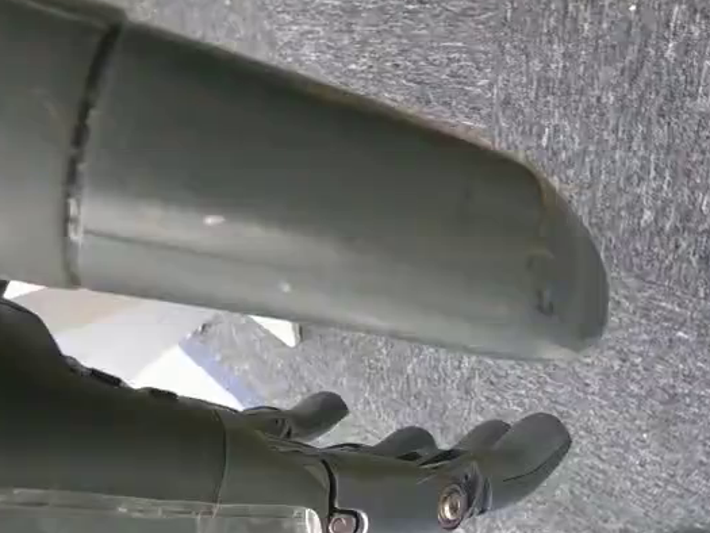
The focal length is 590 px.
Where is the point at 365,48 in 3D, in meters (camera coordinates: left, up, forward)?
(-0.017, 0.306, 0.829)

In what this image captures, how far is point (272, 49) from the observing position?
99.8 centimetres

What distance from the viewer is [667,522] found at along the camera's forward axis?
673mm

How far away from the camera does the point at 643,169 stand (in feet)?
1.884

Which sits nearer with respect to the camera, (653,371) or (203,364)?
(653,371)

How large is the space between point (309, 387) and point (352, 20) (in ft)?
2.502

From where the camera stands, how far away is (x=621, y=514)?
2.387 feet

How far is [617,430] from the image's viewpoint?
693mm

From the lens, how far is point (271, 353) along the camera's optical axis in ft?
4.491

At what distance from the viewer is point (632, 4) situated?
0.536m

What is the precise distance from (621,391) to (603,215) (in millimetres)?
217

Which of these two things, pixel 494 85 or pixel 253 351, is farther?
pixel 253 351

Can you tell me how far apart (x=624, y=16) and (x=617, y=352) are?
363 millimetres

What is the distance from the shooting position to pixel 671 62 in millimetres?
524

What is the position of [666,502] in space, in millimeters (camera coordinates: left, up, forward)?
(-377, -287, 668)

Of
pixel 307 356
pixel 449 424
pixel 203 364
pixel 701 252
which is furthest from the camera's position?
pixel 203 364

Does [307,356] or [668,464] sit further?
[307,356]

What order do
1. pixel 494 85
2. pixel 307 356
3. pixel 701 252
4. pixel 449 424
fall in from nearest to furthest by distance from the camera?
pixel 701 252, pixel 494 85, pixel 449 424, pixel 307 356

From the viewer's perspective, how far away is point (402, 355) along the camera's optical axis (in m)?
0.990

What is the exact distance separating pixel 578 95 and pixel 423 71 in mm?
225

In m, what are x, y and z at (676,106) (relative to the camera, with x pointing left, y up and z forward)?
(-0.304, 0.152, 0.530)

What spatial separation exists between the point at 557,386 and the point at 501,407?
0.121 m

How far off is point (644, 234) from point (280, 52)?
2.166 feet
